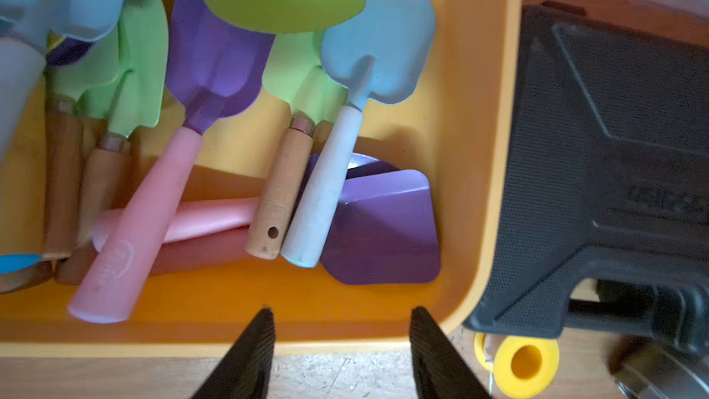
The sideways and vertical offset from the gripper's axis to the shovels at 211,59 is 85 mm left and 72 mm up.
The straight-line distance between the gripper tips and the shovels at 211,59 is 168 mm.
